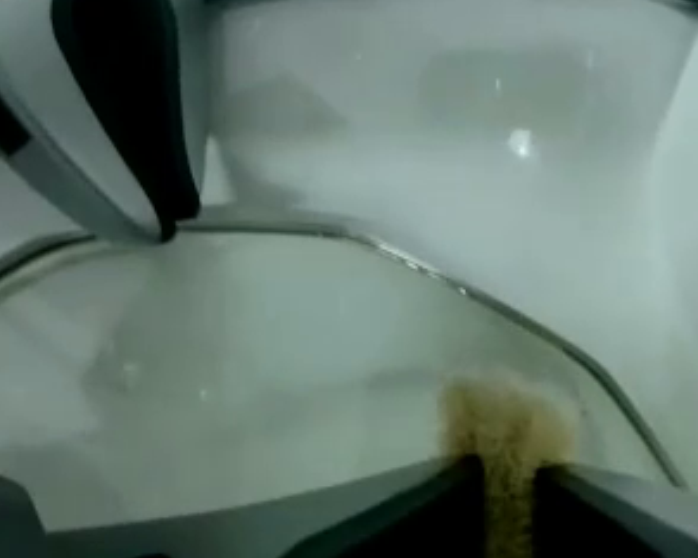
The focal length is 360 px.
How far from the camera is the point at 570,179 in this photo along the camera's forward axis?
137 millimetres

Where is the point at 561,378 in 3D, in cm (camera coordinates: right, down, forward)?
(8.5, 4.3, 12.7)

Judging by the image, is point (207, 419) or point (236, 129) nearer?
point (207, 419)

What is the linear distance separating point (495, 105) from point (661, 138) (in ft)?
0.266

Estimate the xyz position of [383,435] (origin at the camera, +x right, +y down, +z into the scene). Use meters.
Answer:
(0.010, 0.060, 0.136)

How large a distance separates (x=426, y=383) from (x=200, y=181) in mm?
133

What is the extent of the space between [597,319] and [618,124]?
92 mm

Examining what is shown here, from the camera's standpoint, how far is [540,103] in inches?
5.17

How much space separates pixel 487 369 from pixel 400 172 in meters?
0.093

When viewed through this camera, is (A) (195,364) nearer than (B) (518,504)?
No

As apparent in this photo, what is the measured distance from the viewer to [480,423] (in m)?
0.107

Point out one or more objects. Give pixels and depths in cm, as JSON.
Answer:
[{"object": "brown sponge", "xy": [506, 461], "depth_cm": 9.3}]

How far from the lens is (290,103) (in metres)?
0.161

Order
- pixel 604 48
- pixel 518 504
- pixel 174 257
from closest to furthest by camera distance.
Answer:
pixel 518 504, pixel 604 48, pixel 174 257

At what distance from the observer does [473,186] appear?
149 millimetres

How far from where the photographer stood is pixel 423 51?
138 mm

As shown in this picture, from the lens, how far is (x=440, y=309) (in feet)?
0.493

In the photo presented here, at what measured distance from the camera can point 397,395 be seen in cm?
14.1
